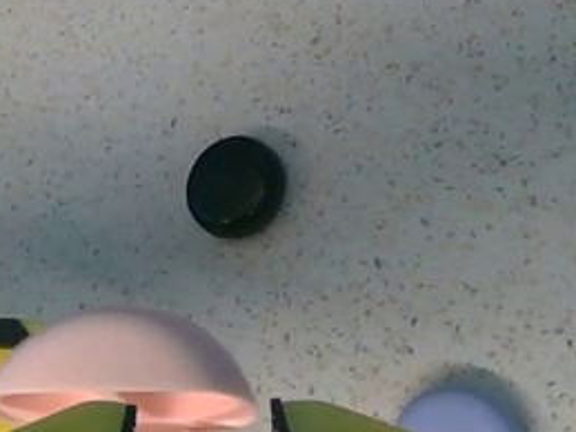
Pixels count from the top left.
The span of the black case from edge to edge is 4.7 cm.
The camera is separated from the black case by 40.2 cm.
